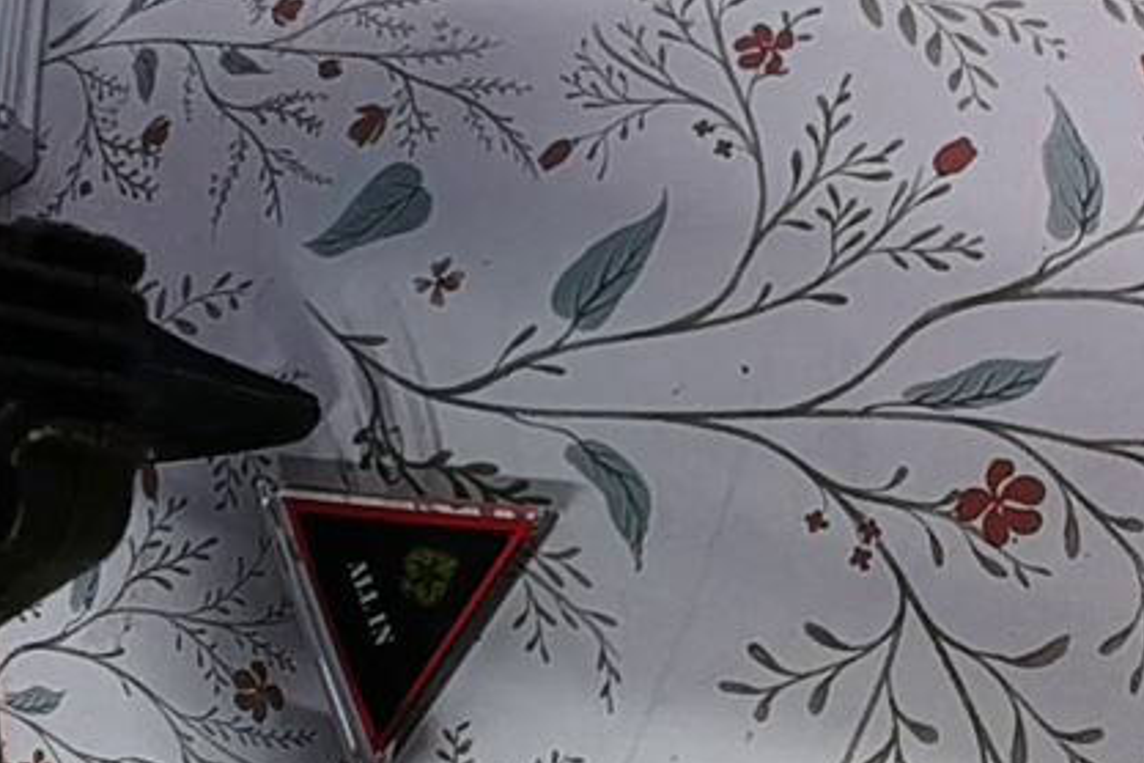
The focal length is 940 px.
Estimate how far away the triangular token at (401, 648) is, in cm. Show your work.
Physical span ~ 5.3 cm
Edges: (395, 748), (410, 499)
Span in the image = sqrt((410 - 395)**2 + (748 - 499)**2) = 249 px
Distance = focal length * physical span / span in the image = 940 * 5.3 / 249 = 20.0 cm
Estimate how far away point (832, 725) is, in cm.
16.0
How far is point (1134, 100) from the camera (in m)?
0.16
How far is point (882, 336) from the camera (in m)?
0.17
